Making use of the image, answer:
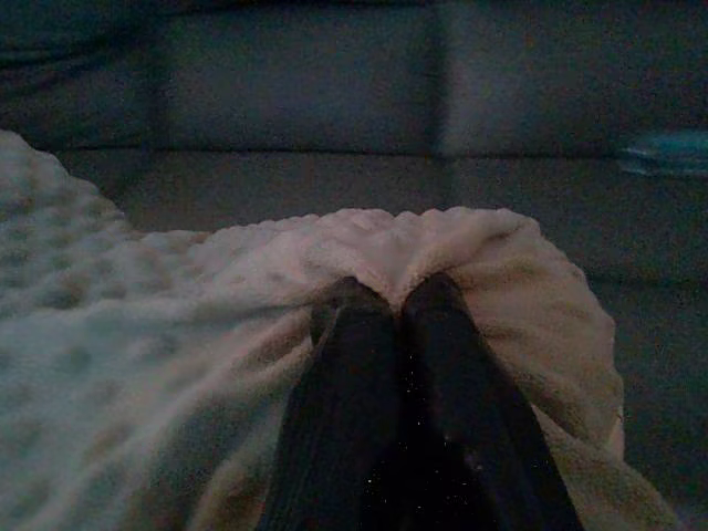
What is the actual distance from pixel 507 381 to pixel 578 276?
7.8 centimetres

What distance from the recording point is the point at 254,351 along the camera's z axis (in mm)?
95

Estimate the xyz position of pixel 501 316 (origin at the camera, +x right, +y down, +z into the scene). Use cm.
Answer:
(3.3, 1.3, 10.2)

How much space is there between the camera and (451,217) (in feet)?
0.427

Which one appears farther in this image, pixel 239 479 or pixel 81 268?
pixel 81 268

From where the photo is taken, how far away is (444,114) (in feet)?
2.584

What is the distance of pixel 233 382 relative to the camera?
0.088 m

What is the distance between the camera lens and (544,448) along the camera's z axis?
60mm

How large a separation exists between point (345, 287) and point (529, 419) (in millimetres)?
44

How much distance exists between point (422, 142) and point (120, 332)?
2.512 ft

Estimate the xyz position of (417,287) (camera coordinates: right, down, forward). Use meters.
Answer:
(0.012, 0.005, 0.090)

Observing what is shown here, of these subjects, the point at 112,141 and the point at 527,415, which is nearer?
the point at 527,415

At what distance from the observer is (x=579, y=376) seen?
0.325ft

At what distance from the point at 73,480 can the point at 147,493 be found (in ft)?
0.052

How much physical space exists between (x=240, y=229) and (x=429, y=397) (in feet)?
0.372

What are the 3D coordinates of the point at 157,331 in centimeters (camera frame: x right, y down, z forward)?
(-4.6, 1.6, 10.4)

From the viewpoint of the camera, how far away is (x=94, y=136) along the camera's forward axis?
2.817 feet

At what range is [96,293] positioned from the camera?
0.126 metres

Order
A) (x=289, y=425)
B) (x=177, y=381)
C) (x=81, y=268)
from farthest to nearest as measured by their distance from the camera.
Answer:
(x=81, y=268), (x=177, y=381), (x=289, y=425)

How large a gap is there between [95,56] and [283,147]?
380mm

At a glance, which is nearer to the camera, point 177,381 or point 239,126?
point 177,381

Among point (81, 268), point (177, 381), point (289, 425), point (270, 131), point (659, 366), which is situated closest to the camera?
point (289, 425)

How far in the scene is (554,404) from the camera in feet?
0.287
